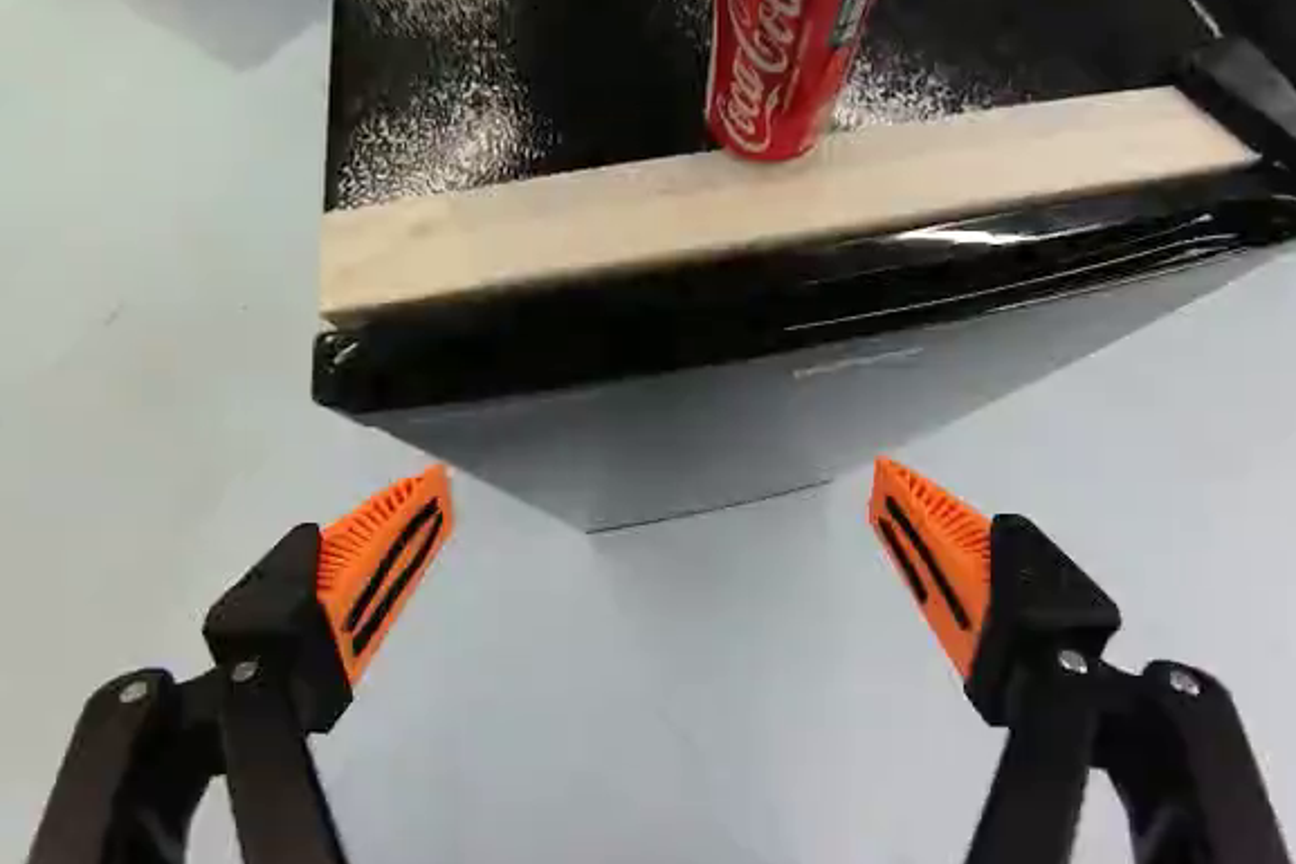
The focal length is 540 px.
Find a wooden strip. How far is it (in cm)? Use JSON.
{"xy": [526, 234], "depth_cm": 22.3}
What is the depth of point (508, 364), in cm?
21.4
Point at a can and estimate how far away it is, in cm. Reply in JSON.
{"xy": [809, 1], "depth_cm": 17.0}
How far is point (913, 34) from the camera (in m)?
0.274
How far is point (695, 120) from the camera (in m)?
0.249
